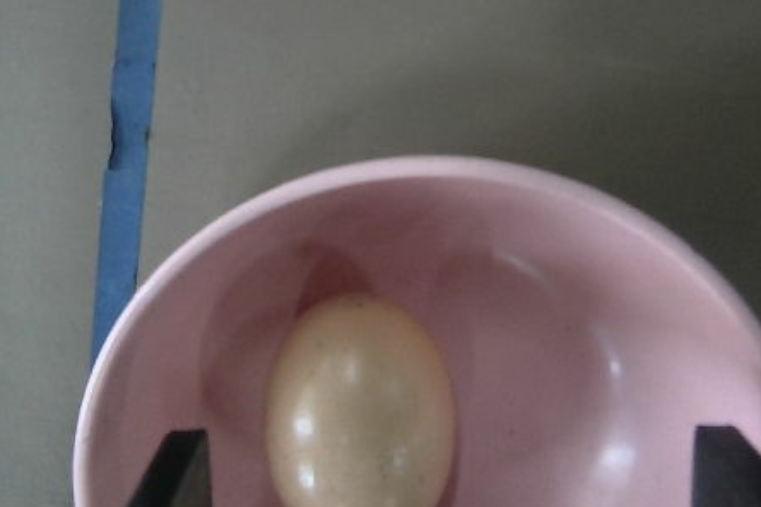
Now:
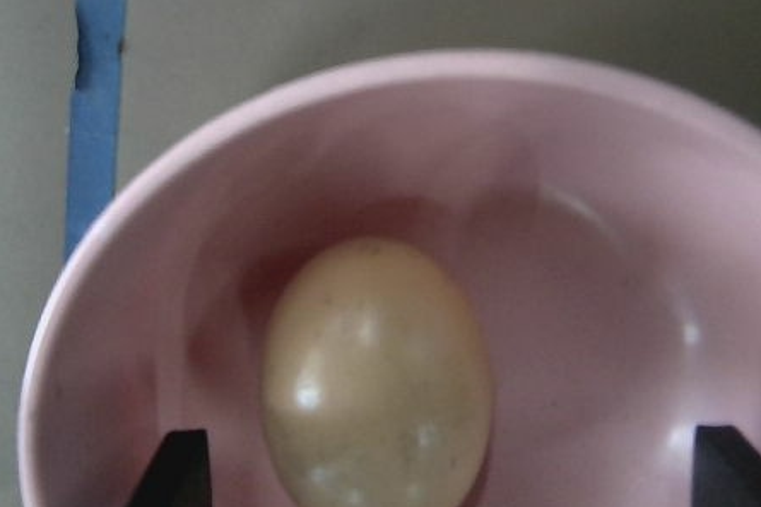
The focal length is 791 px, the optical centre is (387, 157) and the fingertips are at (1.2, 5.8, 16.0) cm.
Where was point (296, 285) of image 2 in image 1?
[294, 331]
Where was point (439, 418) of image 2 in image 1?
[409, 443]
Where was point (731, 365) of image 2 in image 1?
[651, 396]
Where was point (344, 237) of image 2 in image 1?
[334, 292]
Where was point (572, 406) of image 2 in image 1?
[524, 432]
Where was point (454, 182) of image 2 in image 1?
[424, 249]
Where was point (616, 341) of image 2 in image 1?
[560, 378]
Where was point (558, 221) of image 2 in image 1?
[510, 280]
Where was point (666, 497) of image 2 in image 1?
out of view
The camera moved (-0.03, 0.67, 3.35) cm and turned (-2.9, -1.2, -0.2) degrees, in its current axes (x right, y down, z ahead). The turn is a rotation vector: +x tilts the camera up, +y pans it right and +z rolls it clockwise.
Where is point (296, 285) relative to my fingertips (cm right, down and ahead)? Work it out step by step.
Match in image 1: (294, 331)
Lens distortion: small
Corrected for the turn = (294, 331) rotated by (2.9, 1.2, 0.2) degrees = (311, 289)
Disparity in x = 311 - 296 = 15 px
Pixels from centre = 311 - 387 = -76 px
Depth = (focal length · move right - pixels from centre · move ahead) / disparity = (791 · (-0.03) - (-76) · 3.35) / 15 = (-23.73 - (-254.6)) / 15 = 230.87 / 15 = 15.4 cm
Right of the camera = (x - centre x) · depth / focal length = (296 - 387) · 15.4 / 791 = -1.8 cm
Down from the camera = (y - centre y) · depth / focal length = (285 - 157) · 15.4 / 791 = 2.5 cm
Offset = (right, down, depth) - fingertips = (-1.8, 2.5, 15.4) - (1.2, 5.8, 16.0) = (-3.0, -3.3, -0.6) cm
Between the fingers? no
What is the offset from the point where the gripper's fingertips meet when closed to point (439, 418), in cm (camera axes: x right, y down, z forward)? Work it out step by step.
Match in image 1: (409, 443)
Lens distortion: small
Corrected for the turn = (409, 443) rotated by (2.9, 1.2, 0.2) degrees = (424, 399)
Disparity in y = 399 - 418 = -19 px
Pixels from centre = 399 - 157 = 242 px
Depth = (focal length · move down - pixels from centre · move ahead) / disparity = (791 · 0.67 - 242 · 3.35) / (-19) = (529.97 - 810.7) / (-19) = -280.73 / (-19) = 14.8 cm
Right of the camera = (x - centre x) · depth / focal length = (439 - 387) · 14.8 / 791 = 1.0 cm
Down from the camera = (y - centre y) · depth / focal length = (418 - 157) · 14.8 / 791 = 4.9 cm
Offset = (right, down, depth) - fingertips = (1.0, 4.9, 14.8) - (1.2, 5.8, 16.0) = (-0.2, -0.9, -1.2) cm
Between the fingers? maybe
